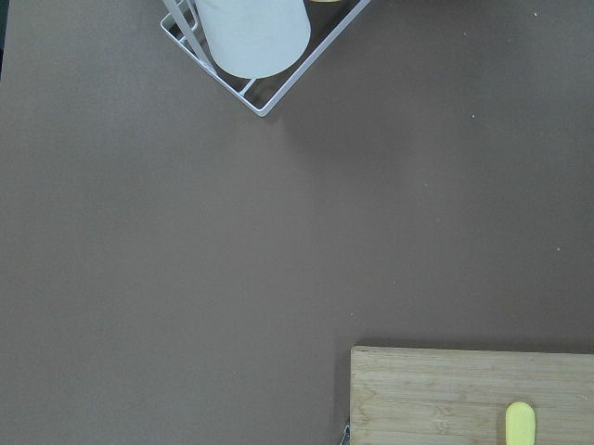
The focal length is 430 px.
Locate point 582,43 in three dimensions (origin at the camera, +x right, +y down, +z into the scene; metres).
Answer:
(0.251, -0.160, 0.377)

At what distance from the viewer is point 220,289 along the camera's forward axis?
380 mm

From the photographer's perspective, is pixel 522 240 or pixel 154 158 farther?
pixel 154 158

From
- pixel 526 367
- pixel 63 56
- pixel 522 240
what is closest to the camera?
pixel 526 367

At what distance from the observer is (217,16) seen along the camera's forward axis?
26.4 cm

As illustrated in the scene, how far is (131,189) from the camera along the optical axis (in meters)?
0.396

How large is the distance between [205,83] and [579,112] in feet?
1.089

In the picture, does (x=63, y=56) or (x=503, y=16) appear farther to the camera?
(x=63, y=56)

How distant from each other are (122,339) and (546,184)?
15.37 inches

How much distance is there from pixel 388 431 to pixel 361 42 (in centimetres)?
33.6

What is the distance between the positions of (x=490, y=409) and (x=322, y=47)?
33.5 cm

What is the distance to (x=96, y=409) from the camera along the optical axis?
377 mm

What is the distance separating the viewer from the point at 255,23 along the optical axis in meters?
0.267

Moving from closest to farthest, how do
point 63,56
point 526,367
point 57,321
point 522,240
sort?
point 526,367, point 522,240, point 57,321, point 63,56

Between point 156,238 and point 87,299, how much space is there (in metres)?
0.083

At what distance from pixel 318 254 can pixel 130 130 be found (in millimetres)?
210

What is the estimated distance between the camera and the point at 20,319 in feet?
1.282

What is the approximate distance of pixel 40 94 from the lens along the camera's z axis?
0.413m

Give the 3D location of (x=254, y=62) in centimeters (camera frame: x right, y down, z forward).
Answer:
(-2.9, -11.1, 29.5)

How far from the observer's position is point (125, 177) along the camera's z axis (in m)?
0.397

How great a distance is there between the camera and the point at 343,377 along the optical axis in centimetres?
36.3

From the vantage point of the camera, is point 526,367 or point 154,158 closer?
point 526,367

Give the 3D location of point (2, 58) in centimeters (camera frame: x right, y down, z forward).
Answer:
(-29.0, -16.3, 42.1)
